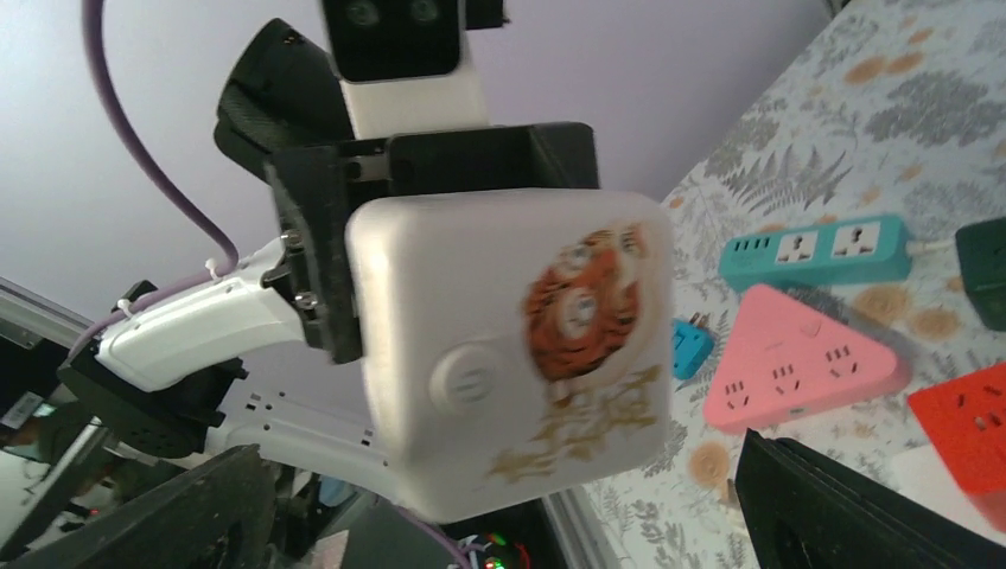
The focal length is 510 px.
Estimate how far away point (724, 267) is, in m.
0.53
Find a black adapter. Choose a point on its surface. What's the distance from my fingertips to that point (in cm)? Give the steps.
Where the fingertips would meet: pixel (515, 470), depth ≈ 9.5 cm
Black adapter: pixel (979, 237), depth ≈ 33.8 cm
Ahead = object depth − fingertip depth = 33.8 − 9.5 = 24.3 cm
Right of the fingertips ≈ 31.6 cm
Down from the fingertips ≈ -6.8 cm
Distance = √(ahead² + right² + down²) = √(24.3² + 31.6² + (-6.8)²) = 40.4 cm
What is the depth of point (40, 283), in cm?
62.9
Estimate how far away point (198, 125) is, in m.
0.60
